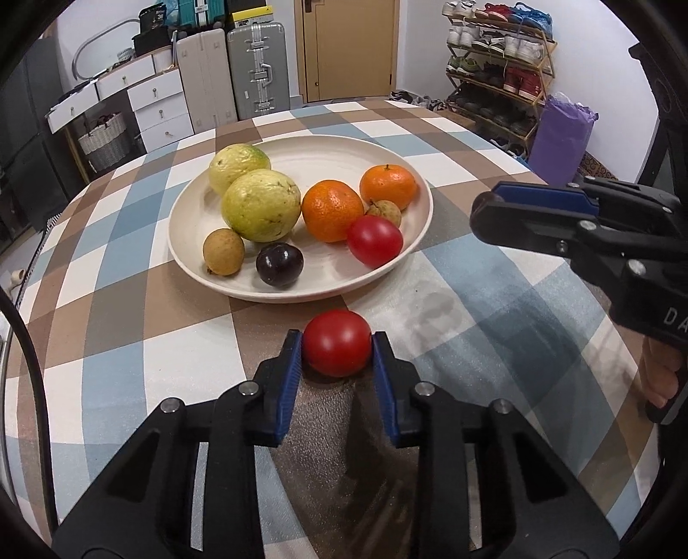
[request] Quick check: how far is point (401, 135) from the tomato at (336, 342) in cm?
[reply] ~38.7 cm
[request] Between point (490, 293) and point (163, 116), which is further from where the shot was taken?
[reply] point (163, 116)
